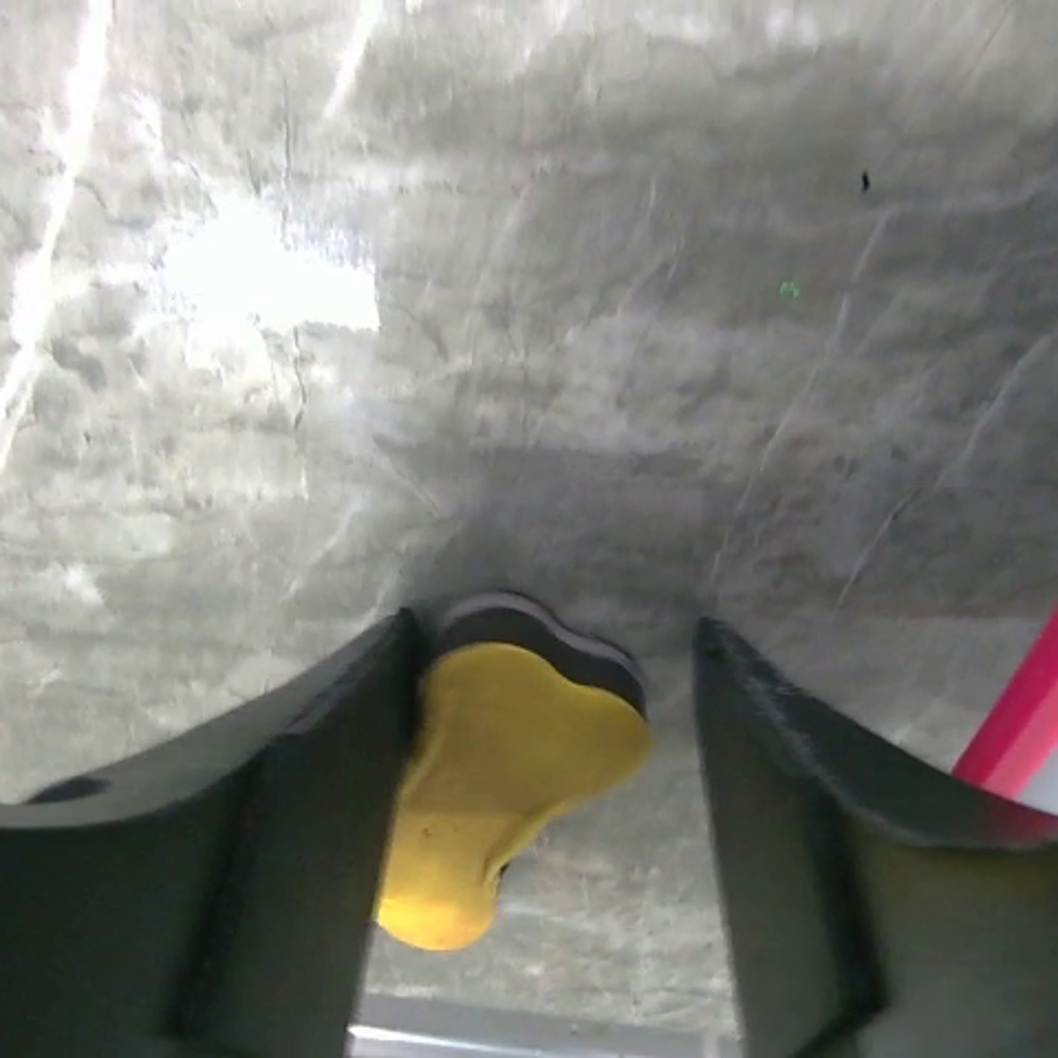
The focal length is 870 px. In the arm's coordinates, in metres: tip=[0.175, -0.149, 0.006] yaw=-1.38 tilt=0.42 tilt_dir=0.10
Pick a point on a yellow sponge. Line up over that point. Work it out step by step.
Yellow sponge: pixel (534, 726)
Where the gripper would land: (553, 637)
Gap right in the picture: about -0.003 m
Gap up in the picture: about -0.007 m
Picture right, in the arm's axes = (cos(yaw), sin(yaw)) = (cos(-1.38), sin(-1.38)) = (0.190, -0.982)
Picture up, in the arm's axes = (-sin(yaw), cos(yaw)) = (0.982, 0.190)
Move = gap right * picture right + gap up * picture up = -0.003 * (0.190, -0.982) + (-0.007) * (0.982, 0.190) = (-0.007, 0.002) m
Target = tip + move = (0.175, -0.149) + (-0.007, 0.002) = (0.168, -0.147) m
Length of the move = sqrt((-0.007)^2 + 0.002^2) = 0.007 m
Lined up before moving (within 0.02 m)? 0.007 < 0.02, so yes
